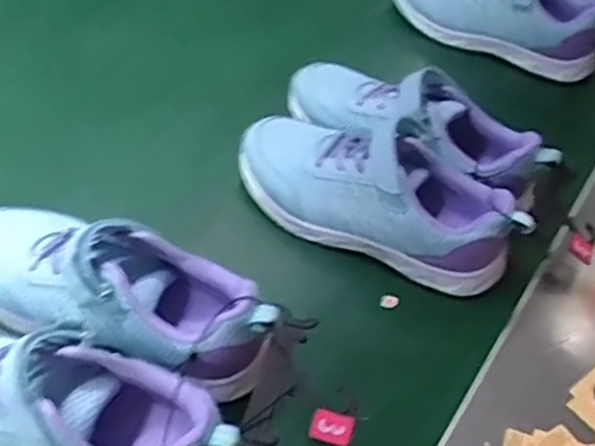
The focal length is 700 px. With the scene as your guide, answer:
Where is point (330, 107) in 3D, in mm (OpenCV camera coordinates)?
(30, -102, 622)

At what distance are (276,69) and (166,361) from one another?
1157 millimetres

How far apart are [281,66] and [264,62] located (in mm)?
47

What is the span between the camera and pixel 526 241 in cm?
53.3

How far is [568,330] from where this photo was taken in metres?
0.601

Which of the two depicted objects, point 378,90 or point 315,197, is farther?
point 378,90

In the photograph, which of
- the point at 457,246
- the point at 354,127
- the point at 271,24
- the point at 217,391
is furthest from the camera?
the point at 271,24

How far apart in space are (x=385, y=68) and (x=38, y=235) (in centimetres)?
86.1

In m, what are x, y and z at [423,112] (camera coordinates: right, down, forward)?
(0.102, -0.089, 0.563)

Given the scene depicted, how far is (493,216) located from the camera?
0.504m

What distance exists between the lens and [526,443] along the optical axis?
0.451 meters

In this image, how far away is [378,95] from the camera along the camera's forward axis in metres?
0.613

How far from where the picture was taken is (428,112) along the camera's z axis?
1.864 ft

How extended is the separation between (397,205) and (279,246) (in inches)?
4.64

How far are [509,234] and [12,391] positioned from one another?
0.350 m

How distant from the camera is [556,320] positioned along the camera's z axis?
59.3 cm

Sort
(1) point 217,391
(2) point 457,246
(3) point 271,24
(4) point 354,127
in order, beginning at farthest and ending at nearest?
1. (3) point 271,24
2. (4) point 354,127
3. (2) point 457,246
4. (1) point 217,391

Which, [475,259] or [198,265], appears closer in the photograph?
[198,265]

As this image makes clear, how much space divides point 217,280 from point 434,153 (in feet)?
0.659

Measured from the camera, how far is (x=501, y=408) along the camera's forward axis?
2.240ft

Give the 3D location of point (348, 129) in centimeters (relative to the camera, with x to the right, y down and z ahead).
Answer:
(4.4, -8.1, 60.7)

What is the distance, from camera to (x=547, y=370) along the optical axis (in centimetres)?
63.8

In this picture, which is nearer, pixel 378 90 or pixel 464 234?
pixel 464 234
